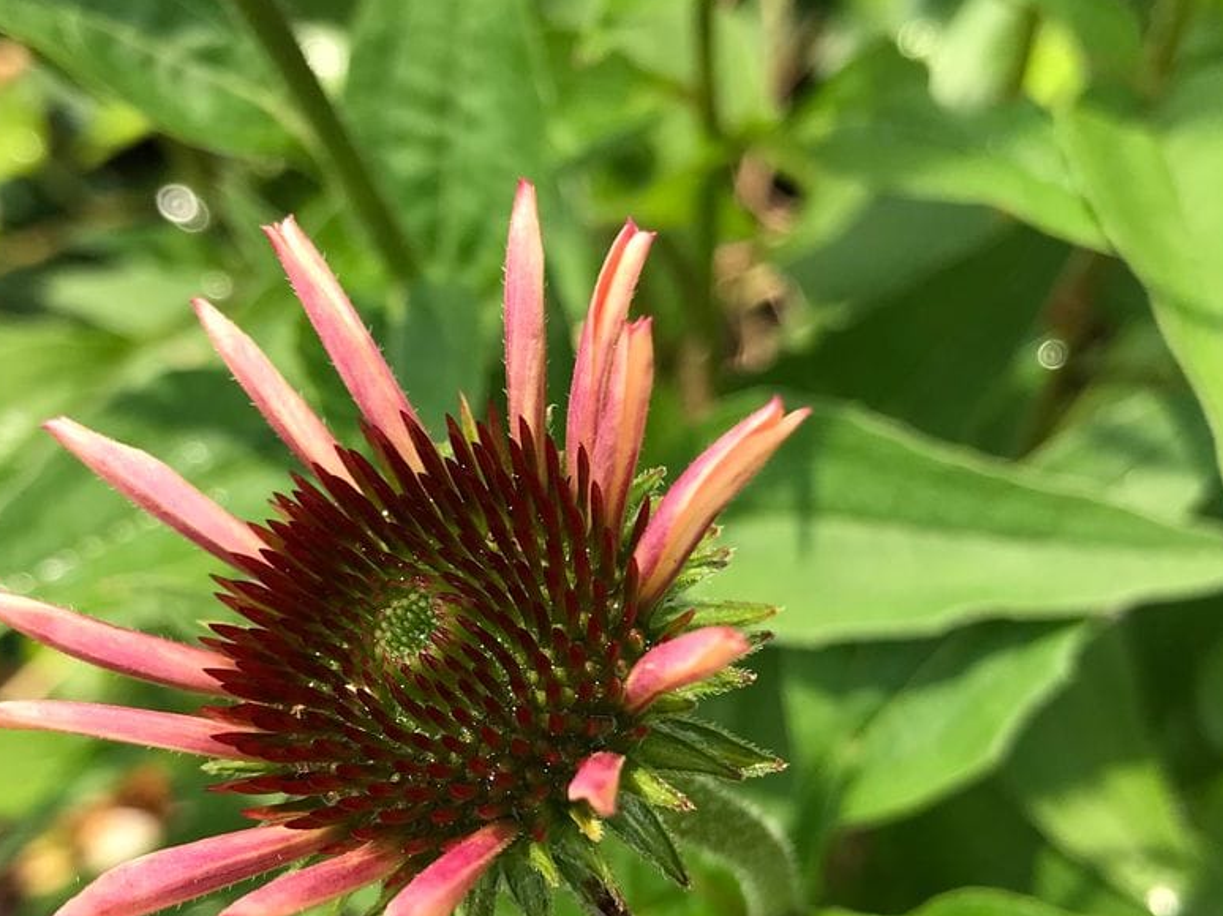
From where the picture was taken, the flower cone center @ x=430, y=645 is about 15.6 cm away.
From where the picture was taken, the broad green leaf @ x=942, y=540 is about 18.9 cm away.
From where the picture was taken, pixel x=54, y=487 is about 18.3 cm away.
From where the picture was taken, the pink ray petal @ x=180, y=877 is about 13.9 cm away.
From where the picture was taken, pixel x=427, y=623 is about 15.8 cm away.
From where the picture was taken, pixel x=329, y=651 is about 15.9 cm away.
